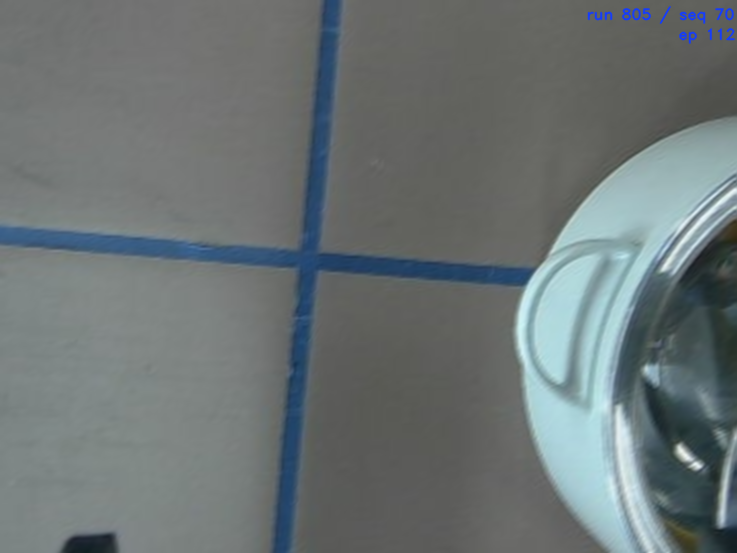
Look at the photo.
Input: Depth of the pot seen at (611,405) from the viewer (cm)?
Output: 38.4 centimetres
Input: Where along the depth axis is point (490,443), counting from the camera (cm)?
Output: 52.4 centimetres
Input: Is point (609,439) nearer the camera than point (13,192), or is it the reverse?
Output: point (609,439)
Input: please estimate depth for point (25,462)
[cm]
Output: 49.9 centimetres
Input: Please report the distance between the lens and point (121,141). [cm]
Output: 48.1 centimetres
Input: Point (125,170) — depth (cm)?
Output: 48.3 centimetres
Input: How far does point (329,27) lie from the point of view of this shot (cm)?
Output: 48.4 centimetres
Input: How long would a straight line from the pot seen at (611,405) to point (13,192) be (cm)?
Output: 31.0 centimetres
